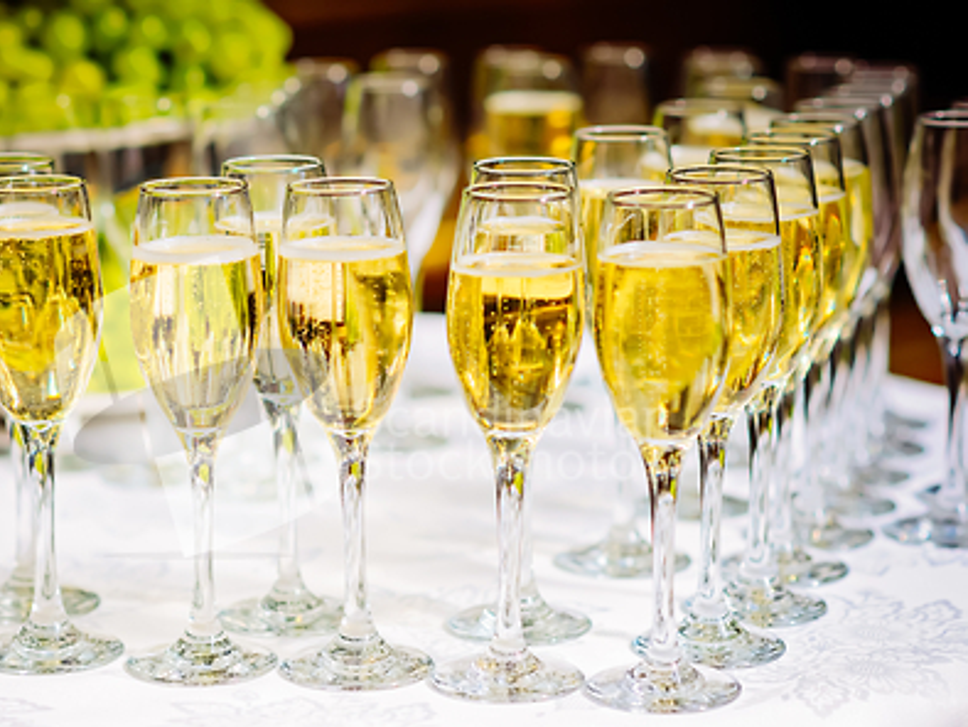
**Question:** Range to the golden champagne at column 35, row 313? [millimetres]
**Answer:** 931

**Question:** Estimate how far from the lens the rim of glass at column 664, row 197 is. [millimetres]
**Answer:** 881

**Question:** What distance is the glass base at column 357, row 666 from the camera at? [millimetres]
**Answer:** 942

**Question:** camera to the point at column 925, row 268 longer than camera to the glass stem at column 509, row 541? Yes or no?
**Answer:** Yes.

**Question:** camera to the champagne glass at column 664, row 399 distance pls
[millimetres]
**Answer:** 887

**Question:** Camera distance of the point at column 772, row 647? [millimetres]
**Answer:** 962

**Question:** Tell me the distance from the viewpoint to the point at column 831, row 644. [millimetres]
**Answer:** 966

